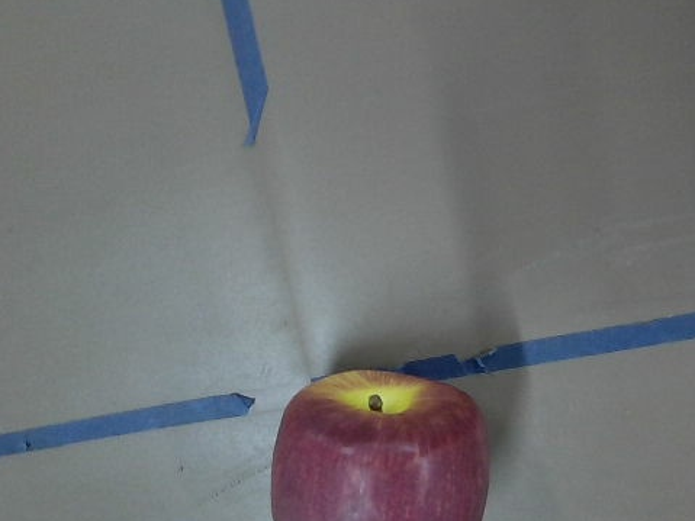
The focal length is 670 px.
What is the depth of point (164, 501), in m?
0.290
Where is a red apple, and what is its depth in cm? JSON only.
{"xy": [380, 454], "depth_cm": 20.2}
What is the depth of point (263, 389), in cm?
27.4
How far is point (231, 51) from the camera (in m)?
0.246
